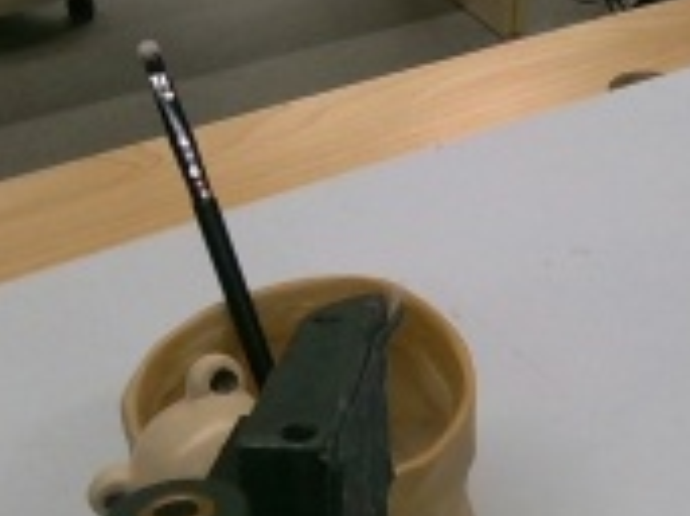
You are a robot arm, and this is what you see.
(1) camera to the spot at pixel [583, 425] distance pls
(Unit: millimetres) Digits only.
Solution: 277
(2) depth of the spot at pixel [409, 280]
(Unit: millimetres) Digits only.
Solution: 334
(3) whats closer to the camera the spot at pixel [106, 22] or the spot at pixel [50, 429]
Solution: spot at pixel [50, 429]
(4) Check which of the spot at pixel [42, 425] and the spot at pixel [320, 280] is farther from the camera.
Solution: spot at pixel [42, 425]
